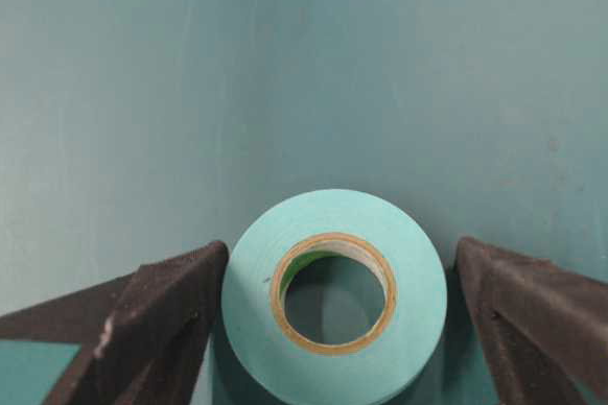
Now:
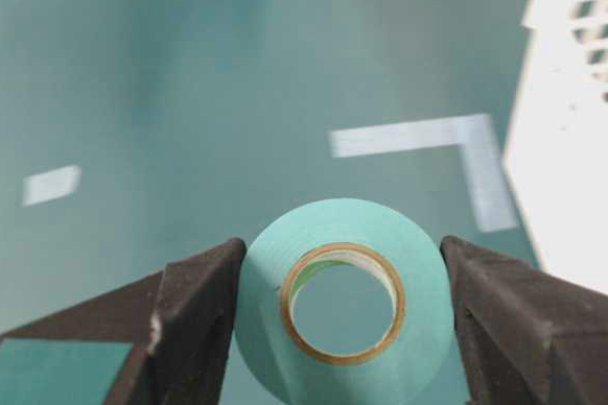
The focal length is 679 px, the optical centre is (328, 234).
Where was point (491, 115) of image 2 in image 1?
out of view
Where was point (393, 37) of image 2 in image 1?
out of view
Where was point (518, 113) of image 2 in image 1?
out of view
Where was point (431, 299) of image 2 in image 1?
moved
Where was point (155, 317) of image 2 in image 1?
on the gripper
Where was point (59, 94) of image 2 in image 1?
out of view
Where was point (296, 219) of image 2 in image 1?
moved
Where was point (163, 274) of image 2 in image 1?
on the gripper
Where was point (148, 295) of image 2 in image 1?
on the gripper
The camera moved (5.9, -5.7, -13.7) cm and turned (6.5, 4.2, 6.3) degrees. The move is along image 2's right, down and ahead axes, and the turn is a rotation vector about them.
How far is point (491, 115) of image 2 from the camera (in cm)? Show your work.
In image 1: out of view, so can't triangulate
Depth by eye ~ 37.8 cm
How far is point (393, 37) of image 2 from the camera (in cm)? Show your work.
In image 1: out of view, so can't triangulate
Depth by eye ~ 40.6 cm
